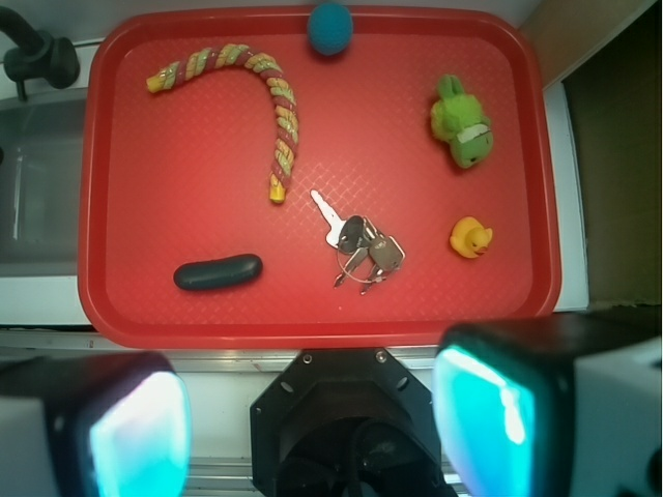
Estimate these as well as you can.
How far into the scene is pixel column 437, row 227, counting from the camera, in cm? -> Somewhere near 28.9 cm.
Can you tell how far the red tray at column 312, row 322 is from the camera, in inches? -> I'd estimate 11.0 in.
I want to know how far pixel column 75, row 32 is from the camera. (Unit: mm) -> Roughly 293 mm.
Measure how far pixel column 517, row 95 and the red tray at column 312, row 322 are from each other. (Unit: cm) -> Roughly 27.7 cm.
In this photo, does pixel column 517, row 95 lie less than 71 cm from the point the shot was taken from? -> yes
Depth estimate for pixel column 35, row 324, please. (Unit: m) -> 0.275 m, roughly.
